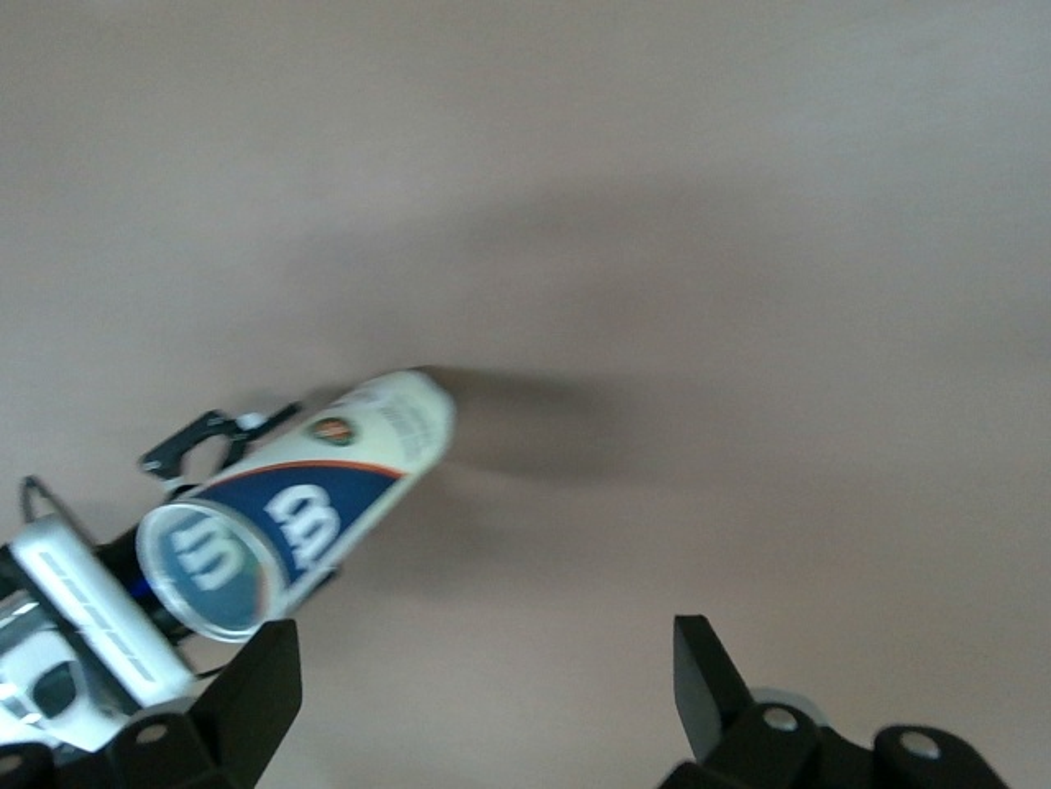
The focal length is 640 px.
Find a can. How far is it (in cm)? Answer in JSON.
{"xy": [214, 574], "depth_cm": 34.3}
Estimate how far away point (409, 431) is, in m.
0.408
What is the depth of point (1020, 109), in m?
0.308
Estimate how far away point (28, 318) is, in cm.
56.3
